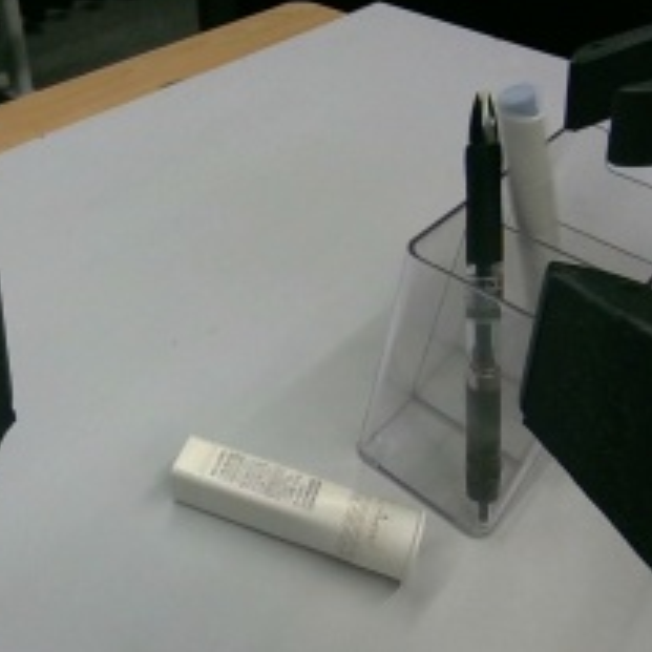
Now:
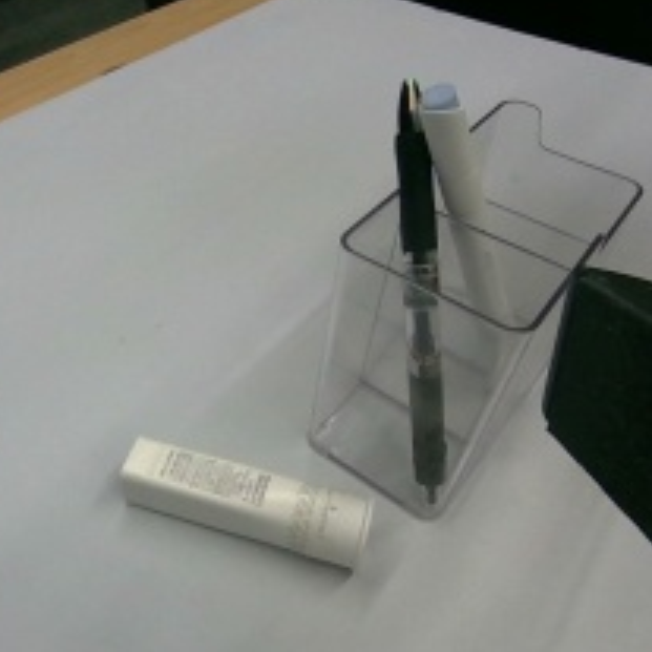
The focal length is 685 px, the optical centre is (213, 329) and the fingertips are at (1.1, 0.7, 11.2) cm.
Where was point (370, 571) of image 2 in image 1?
[418, 585]
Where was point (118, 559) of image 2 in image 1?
[163, 556]
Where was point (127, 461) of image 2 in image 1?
[178, 458]
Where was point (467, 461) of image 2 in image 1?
[522, 480]
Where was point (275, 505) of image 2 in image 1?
[325, 510]
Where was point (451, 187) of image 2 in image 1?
[524, 198]
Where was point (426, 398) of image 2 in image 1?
[482, 412]
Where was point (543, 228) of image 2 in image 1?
[610, 249]
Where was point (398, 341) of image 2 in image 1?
[454, 356]
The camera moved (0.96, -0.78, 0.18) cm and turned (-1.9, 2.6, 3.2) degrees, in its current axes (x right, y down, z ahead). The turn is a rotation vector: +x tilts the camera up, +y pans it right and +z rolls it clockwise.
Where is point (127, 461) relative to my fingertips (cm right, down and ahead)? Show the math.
Match in image 1: (178, 458)
Lens distortion: small
Corrected for the turn = (178, 458) rotated by (1.9, -2.6, -3.2) degrees = (154, 438)
Parallax in x = 154 - 127 = 27 px
Pixels from centre = 154 - 213 = -59 px
Depth = (focal length × move right - pixels from centre × move ahead) / parallax = (685 × 0.96 - (-59) × 0.18) / 27 = (657.6 - (-10.62)) / 27 = 668.22 / 27 = 24.7 cm
Right of the camera = (x - centre x) × depth / focal length = (127 - 213) × 24.7 / 685 = -3.1 cm
Down from the camera = (y - centre y) × depth / focal length = (461 - 329) × 24.7 / 685 = 4.8 cm
From the fingertips = (right, down, depth) - fingertips = (-3.1, 4.8, 24.7) - (1.1, 0.7, 11.2) = (-4.2, 4.1, 13.5) cm
Between the fingers? no
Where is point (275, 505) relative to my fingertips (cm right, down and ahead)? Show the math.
Match in image 1: (325, 510)
Lens distortion: small
Corrected for the turn = (325, 510) rotated by (1.9, -2.6, -3.2) degrees = (302, 479)
Parallax in x = 302 - 275 = 27 px
Pixels from centre = 302 - 213 = 89 px
Depth = (focal length × move right - pixels from centre × move ahead) / parallax = (685 × 0.96 - 89 × 0.18) / 27 = (657.6 - 16.02) / 27 = 641.58 / 27 = 23.8 cm
Right of the camera = (x - centre x) × depth / focal length = (275 - 213) × 23.8 / 685 = 2.2 cm
Down from the camera = (y - centre y) × depth / focal length = (505 - 329) × 23.8 / 685 = 6.1 cm
From the fingertips = (right, down, depth) - fingertips = (2.2, 6.1, 23.8) - (1.1, 0.7, 11.2) = (1.1, 5.4, 12.6) cm
Between the fingers? no
